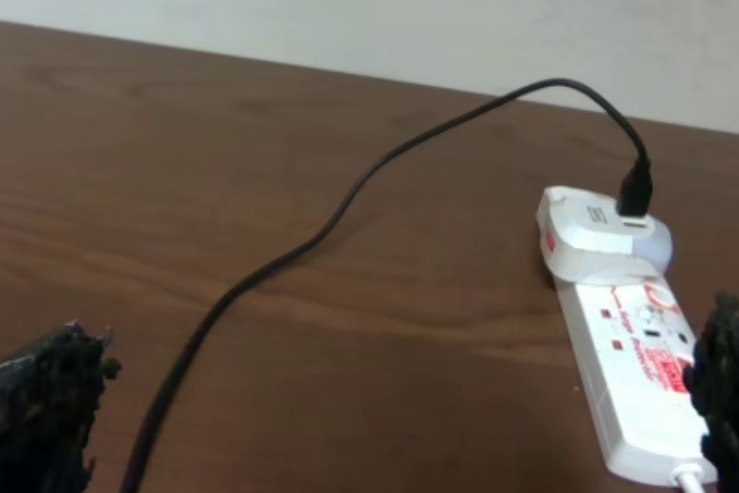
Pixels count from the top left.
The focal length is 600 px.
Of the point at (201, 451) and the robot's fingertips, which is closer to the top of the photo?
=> The robot's fingertips are closer to the top edge than the point at (201, 451).
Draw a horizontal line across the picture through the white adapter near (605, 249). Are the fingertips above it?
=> No.
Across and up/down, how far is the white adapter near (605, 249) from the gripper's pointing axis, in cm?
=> It's 12.1cm right and 10.8cm down.
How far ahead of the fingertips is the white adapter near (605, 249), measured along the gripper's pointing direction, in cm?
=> The white adapter near (605, 249) is 20.7cm ahead.
